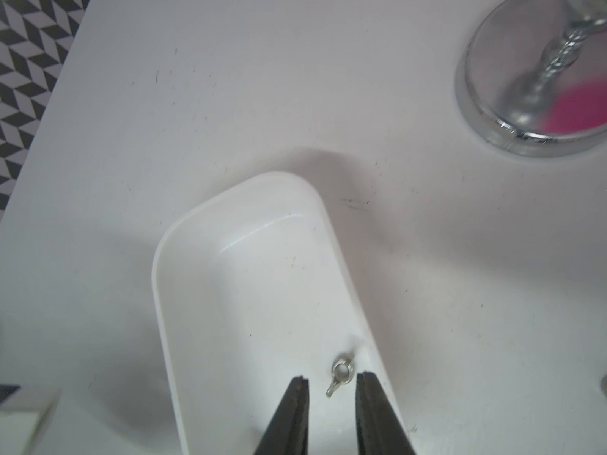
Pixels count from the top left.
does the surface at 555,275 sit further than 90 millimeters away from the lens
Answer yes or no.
Yes
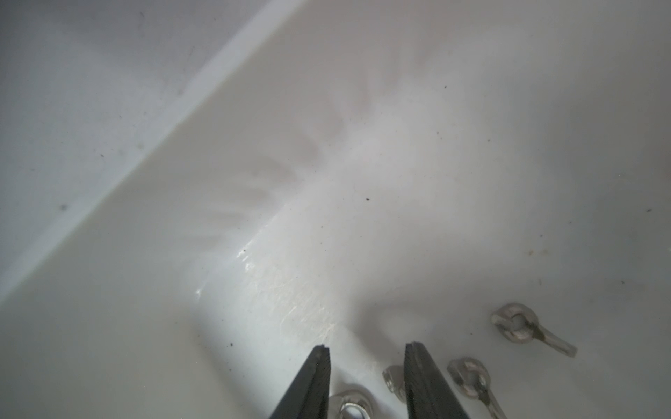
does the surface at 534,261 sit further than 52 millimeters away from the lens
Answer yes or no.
Yes
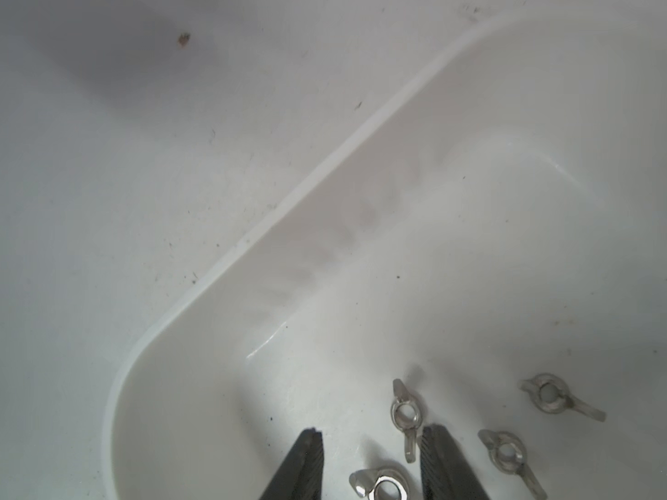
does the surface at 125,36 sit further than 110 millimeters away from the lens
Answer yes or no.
Yes
